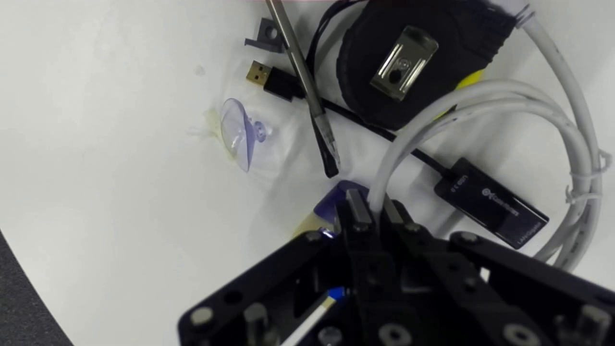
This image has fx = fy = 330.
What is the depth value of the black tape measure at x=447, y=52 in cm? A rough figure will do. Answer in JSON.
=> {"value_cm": 15}
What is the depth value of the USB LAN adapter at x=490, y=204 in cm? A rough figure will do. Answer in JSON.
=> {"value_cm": 19}
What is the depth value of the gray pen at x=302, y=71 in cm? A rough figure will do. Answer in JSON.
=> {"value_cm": 19}
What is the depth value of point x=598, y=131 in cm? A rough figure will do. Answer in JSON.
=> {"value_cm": 19}
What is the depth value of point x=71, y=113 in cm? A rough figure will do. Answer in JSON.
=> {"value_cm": 23}
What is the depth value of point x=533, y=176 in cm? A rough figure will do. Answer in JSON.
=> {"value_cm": 20}
